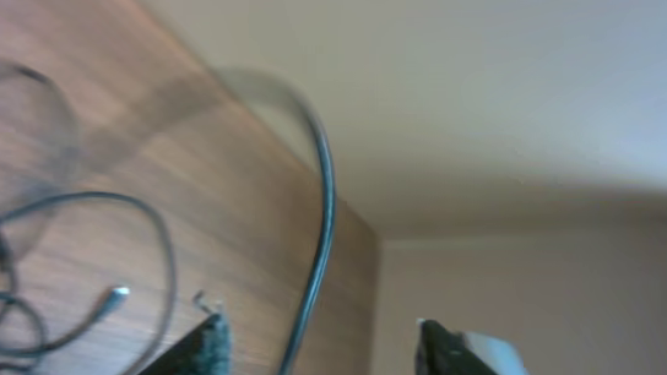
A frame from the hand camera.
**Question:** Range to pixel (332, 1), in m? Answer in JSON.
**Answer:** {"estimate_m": 0.48}

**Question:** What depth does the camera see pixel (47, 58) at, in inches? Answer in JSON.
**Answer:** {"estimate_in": 16}

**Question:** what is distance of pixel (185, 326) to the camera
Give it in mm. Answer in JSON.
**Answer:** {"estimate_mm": 508}

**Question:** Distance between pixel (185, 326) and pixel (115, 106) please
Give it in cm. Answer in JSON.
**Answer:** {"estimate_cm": 29}

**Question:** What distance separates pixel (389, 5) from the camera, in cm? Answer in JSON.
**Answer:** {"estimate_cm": 48}

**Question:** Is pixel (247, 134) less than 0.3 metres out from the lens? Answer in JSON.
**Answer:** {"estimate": false}

